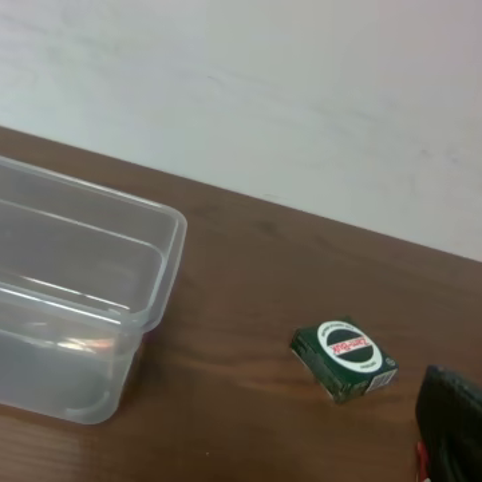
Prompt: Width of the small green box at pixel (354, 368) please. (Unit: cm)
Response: 6.1 cm.

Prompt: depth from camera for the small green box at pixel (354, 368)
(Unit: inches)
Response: 13.2 in.

